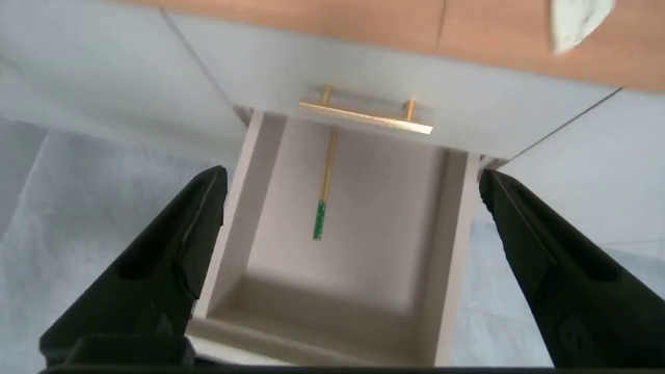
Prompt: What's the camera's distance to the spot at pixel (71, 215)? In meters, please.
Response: About 1.019 m.

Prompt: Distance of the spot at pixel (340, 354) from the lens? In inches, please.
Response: About 20.0 in.

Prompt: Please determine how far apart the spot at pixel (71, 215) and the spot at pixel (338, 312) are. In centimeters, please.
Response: About 91.1 cm.

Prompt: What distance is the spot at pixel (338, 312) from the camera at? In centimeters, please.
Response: About 59.5 cm.

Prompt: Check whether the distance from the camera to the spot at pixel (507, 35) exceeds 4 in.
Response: Yes.

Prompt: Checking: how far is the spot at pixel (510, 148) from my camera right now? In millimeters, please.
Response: About 422 mm.

